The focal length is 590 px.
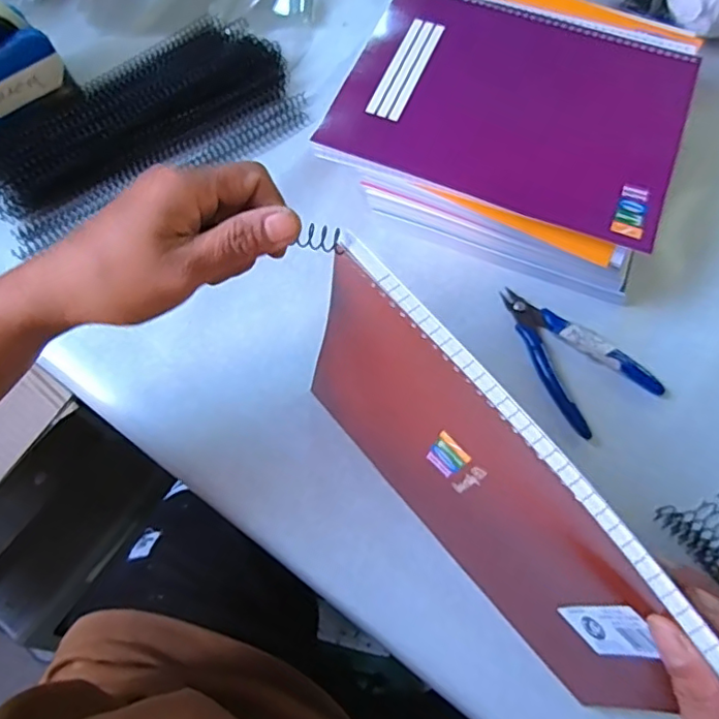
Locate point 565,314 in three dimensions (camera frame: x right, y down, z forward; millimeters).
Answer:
(151, -37, 467)

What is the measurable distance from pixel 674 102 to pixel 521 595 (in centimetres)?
37.3

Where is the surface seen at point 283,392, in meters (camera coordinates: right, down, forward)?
(-0.059, 0.023, 0.435)

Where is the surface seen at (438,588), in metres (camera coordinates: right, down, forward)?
(0.046, 0.143, 0.399)

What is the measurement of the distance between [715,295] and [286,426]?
0.344 metres

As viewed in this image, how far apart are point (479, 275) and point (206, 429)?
0.245 meters

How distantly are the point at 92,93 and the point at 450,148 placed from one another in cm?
32.5

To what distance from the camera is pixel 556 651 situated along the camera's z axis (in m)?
0.388

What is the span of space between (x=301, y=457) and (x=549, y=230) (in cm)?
24.6

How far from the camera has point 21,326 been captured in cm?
24.3

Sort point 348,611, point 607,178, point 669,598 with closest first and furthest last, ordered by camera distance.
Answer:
point 669,598 → point 348,611 → point 607,178

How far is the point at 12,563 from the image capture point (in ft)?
3.042

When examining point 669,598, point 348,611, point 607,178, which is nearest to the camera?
point 669,598

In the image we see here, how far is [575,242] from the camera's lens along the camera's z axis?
44.4 centimetres

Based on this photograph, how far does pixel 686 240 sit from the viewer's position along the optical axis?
1.658 ft

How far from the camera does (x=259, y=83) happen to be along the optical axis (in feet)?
1.709

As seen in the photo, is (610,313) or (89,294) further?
(610,313)

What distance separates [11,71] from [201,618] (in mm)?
499

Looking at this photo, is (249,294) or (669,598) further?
(249,294)

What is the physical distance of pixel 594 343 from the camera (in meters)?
0.459

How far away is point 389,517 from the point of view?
41.2cm

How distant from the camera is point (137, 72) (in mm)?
505

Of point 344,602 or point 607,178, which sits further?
point 607,178
